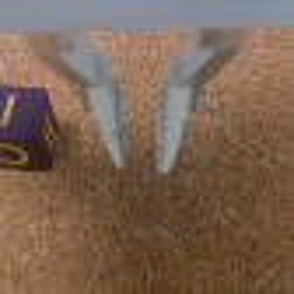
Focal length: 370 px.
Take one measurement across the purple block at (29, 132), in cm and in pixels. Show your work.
Real size ≈ 4.6 cm
Edge pixels: (29, 89), (29, 169)
Size in pixels = 169 − 89 = 80 px
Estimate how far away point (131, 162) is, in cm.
22.6
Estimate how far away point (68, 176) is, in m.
0.220
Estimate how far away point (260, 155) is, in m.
0.232
